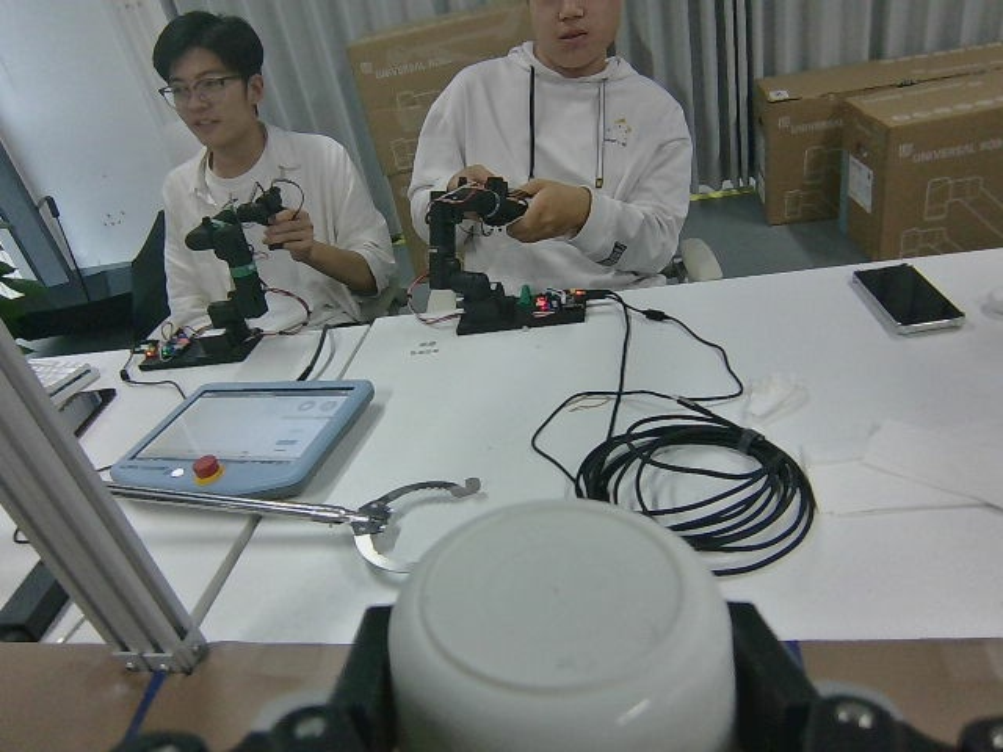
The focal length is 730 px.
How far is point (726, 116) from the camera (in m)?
3.11
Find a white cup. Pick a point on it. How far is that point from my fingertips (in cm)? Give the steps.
Where the fingertips would meet: at (558, 638), depth ≈ 16.0 cm
White cup: at (558, 625), depth ≈ 11.8 cm
Ahead = object depth − fingertip depth = 11.8 − 16.0 = -4.2 cm
Right of the fingertips ≈ -0.3 cm
Down from the fingertips ≈ -1.7 cm
Distance = √(ahead² + right² + down²) = √((-4.2)² + (-0.3)² + (-1.7)²) = 4.5 cm
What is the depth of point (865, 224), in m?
2.55
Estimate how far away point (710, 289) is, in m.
1.09
